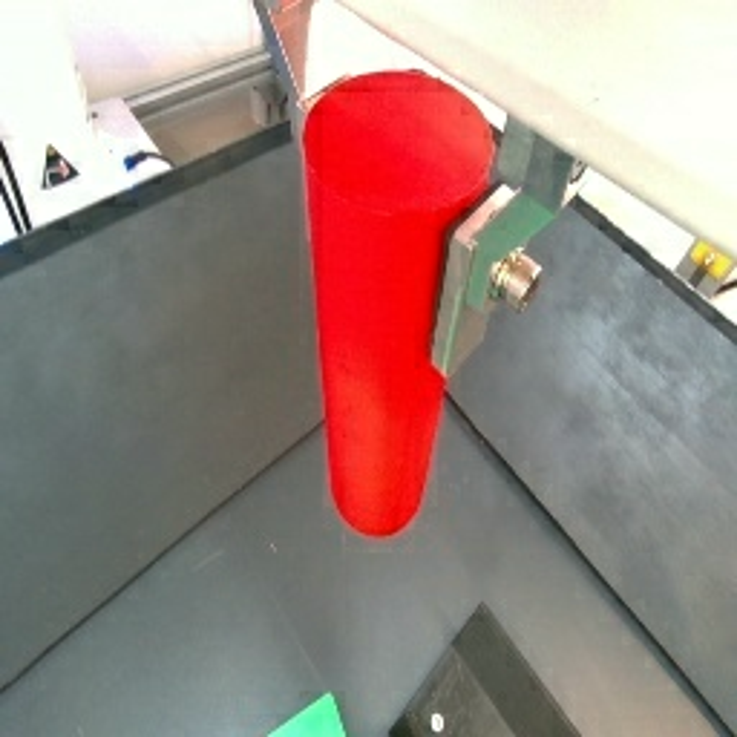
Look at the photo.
Compared with pixel <631, 441>, is pixel <346, 128> closer to the camera?
a. Yes
b. No
a
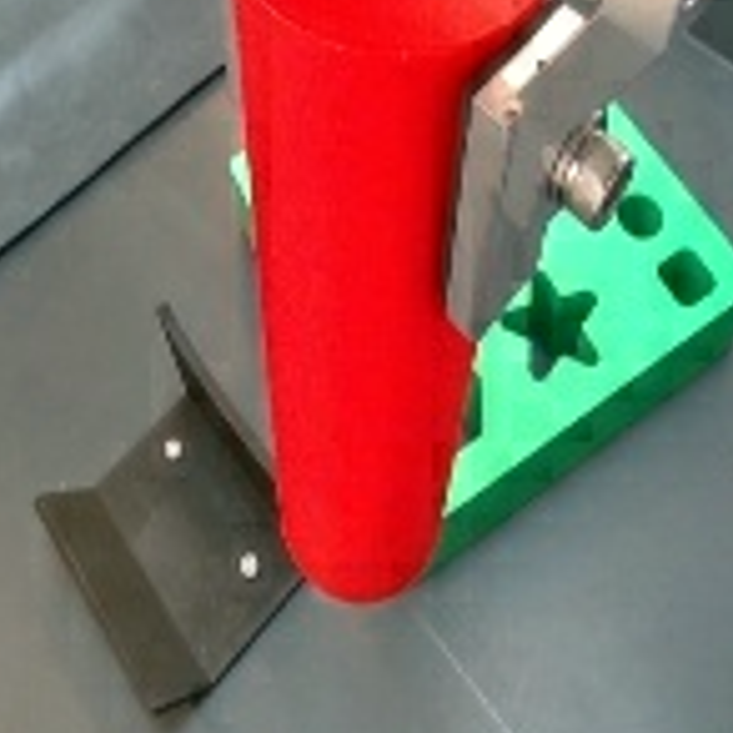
Compared with pixel <424, 369>, is pixel <228, 258> closer to the camera?
a. No
b. Yes
a
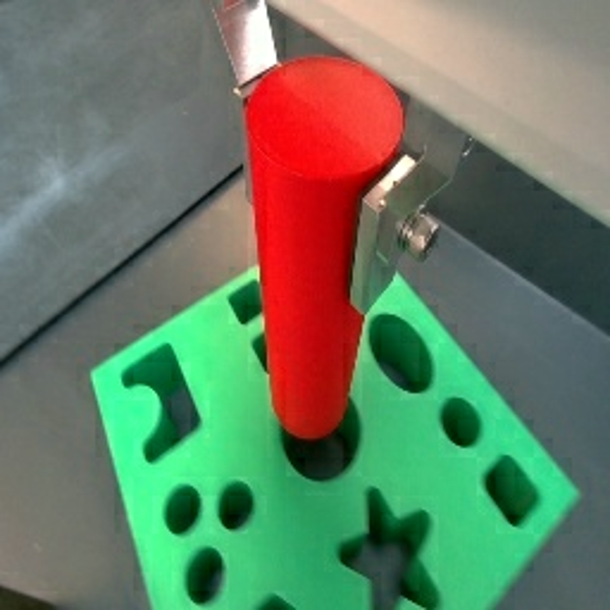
Compared with pixel <153, 206>, is pixel <418, 249> closer to the camera?
a. No
b. Yes
b
